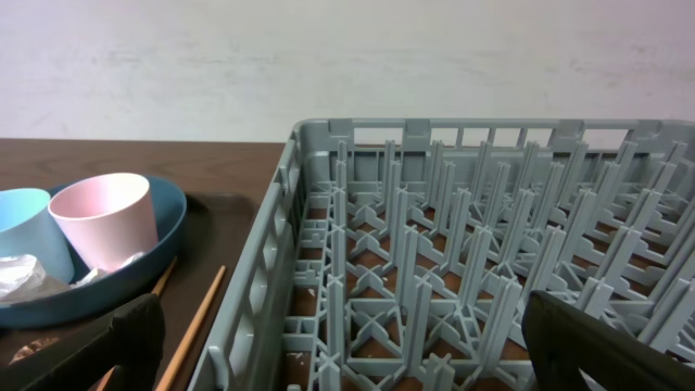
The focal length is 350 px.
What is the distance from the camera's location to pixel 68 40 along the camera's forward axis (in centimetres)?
55.5

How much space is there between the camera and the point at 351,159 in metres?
0.451

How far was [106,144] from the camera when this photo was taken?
623mm

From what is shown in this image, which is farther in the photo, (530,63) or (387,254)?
(530,63)

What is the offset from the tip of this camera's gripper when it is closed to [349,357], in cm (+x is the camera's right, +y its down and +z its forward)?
(0.4, 8.3, 15.7)

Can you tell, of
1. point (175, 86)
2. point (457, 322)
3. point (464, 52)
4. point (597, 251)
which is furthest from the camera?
point (175, 86)

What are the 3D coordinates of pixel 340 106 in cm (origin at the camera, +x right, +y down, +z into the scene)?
(-0.6, -14.3, 58.2)

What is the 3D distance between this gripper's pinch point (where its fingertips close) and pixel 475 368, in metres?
0.196

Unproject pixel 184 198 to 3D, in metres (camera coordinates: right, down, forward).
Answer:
(-0.165, 0.004, 0.362)

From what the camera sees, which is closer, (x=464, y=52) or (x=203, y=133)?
(x=464, y=52)

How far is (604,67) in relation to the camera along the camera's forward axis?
52.4 centimetres

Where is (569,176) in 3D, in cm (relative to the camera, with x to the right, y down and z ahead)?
(26.5, -2.0, 41.1)

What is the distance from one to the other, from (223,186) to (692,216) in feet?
1.749

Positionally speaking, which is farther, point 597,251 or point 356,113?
point 356,113

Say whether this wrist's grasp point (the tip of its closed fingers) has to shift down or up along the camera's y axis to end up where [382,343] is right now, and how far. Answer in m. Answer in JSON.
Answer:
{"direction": "down", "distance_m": 0.080}

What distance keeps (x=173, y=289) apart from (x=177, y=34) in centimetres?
41.1

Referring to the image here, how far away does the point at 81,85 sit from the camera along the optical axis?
0.590 meters

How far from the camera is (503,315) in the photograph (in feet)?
0.741

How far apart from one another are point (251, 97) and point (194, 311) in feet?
1.268

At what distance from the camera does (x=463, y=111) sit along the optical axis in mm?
572

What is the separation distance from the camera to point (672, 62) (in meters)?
0.514

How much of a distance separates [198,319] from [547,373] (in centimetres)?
27.0

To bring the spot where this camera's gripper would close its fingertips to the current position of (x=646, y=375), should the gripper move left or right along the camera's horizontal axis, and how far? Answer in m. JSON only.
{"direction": "right", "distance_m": 0.049}

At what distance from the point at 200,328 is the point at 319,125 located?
10.20 inches

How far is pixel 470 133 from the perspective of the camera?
59.2 cm

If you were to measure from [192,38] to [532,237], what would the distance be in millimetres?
547

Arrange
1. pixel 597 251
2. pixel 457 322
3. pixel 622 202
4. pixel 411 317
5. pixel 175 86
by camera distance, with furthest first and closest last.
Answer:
pixel 175 86, pixel 622 202, pixel 597 251, pixel 457 322, pixel 411 317
